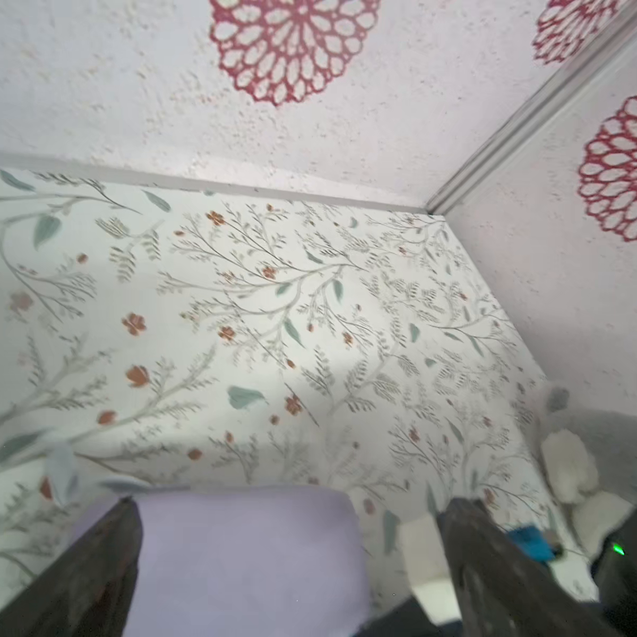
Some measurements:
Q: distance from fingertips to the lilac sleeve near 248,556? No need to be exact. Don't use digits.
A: five inches
